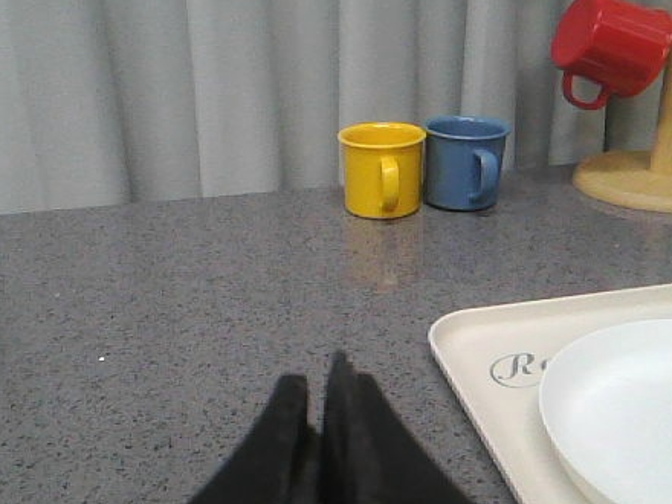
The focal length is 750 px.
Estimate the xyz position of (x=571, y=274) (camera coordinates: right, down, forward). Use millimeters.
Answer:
(171, 16, 544)

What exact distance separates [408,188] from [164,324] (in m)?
0.255

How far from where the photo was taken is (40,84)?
64.9 cm

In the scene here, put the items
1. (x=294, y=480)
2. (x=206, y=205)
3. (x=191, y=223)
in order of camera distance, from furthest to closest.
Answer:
(x=206, y=205), (x=191, y=223), (x=294, y=480)

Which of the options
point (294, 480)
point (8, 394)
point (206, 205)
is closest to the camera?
point (294, 480)

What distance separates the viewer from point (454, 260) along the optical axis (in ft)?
1.878

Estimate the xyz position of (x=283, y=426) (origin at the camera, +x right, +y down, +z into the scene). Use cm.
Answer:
(-0.7, 2.3, 10.0)

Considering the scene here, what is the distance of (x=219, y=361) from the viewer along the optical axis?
0.448 m

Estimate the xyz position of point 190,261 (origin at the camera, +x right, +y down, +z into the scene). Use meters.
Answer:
(-0.114, 0.008, 0.583)

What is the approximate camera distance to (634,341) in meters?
0.424

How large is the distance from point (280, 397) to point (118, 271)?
0.487 m

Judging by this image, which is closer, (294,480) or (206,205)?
(294,480)

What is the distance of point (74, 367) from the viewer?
447mm

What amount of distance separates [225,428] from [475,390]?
0.136 metres

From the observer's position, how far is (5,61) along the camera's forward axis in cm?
63.7

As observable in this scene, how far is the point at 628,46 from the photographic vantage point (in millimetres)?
605

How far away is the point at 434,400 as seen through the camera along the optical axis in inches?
15.94

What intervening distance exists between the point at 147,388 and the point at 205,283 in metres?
0.137

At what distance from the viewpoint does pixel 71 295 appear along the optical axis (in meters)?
0.535

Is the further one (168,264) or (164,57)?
(164,57)

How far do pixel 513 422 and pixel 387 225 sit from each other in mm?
285

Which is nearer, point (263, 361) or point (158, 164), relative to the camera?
point (263, 361)

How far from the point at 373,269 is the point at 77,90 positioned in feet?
1.024
